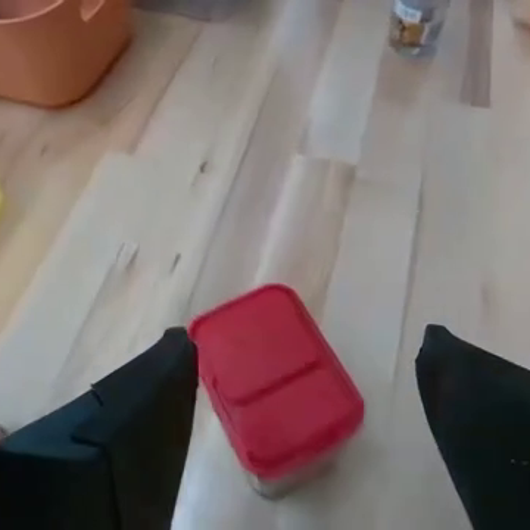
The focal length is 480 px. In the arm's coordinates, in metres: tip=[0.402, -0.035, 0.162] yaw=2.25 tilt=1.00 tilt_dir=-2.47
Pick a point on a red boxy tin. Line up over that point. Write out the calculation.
Red boxy tin: pixel (284, 398)
Going straight down, the gripper lands at: (292, 443)
Offset right in the picture ≈ -0.002 m
Offset up in the picture ≈ 0.015 m
Picture right, in the arm's axes = (cos(yaw), sin(yaw)) = (cos(2.25), sin(2.25)) = (-0.628, 0.778)
Picture up, in the arm's axes = (-sin(yaw), cos(yaw)) = (-0.778, -0.628)
Move = offset right × picture right + offset up × picture up = -0.002 × (-0.628, 0.778) + 0.015 × (-0.778, -0.628) = (-0.010, -0.011) m
New position = tip + move = (0.402, -0.035) + (-0.010, -0.011) = (0.392, -0.046) m
Length of the move = √((-0.010)² + (-0.011)²) = 0.015 m
Lined up to begin with (within 0.02 m)? 0.015 < 0.02, so yes
